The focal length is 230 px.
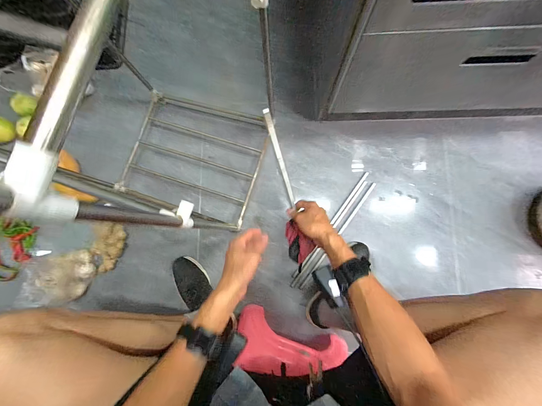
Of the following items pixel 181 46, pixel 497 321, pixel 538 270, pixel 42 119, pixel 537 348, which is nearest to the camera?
pixel 42 119

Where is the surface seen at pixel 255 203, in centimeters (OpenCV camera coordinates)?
(-5.0, 0.3, 76.3)

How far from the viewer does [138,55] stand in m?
0.844

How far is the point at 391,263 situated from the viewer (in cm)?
72.1

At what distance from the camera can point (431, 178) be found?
0.755 meters

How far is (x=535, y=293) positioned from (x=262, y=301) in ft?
1.939

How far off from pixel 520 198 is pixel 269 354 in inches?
33.90

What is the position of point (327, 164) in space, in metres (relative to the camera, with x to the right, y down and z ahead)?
(0.186, -0.129, 0.771)

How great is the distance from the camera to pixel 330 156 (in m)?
0.774

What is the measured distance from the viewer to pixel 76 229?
74.4 cm

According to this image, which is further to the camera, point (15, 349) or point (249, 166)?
point (249, 166)

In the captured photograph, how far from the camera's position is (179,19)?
3.040 feet

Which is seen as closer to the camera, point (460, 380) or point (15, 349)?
point (15, 349)

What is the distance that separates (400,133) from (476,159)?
0.235 meters

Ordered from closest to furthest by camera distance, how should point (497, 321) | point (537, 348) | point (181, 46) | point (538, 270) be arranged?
1. point (537, 348)
2. point (497, 321)
3. point (538, 270)
4. point (181, 46)

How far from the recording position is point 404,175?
76.4 cm

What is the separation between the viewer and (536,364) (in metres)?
0.295

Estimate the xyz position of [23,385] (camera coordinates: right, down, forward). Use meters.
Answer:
(-0.341, 0.252, 0.317)

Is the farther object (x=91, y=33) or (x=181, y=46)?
(x=181, y=46)

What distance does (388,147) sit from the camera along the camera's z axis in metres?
0.781

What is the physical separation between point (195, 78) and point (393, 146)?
0.742 metres

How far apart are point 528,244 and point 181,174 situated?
1110mm

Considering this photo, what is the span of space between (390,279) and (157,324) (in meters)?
0.653
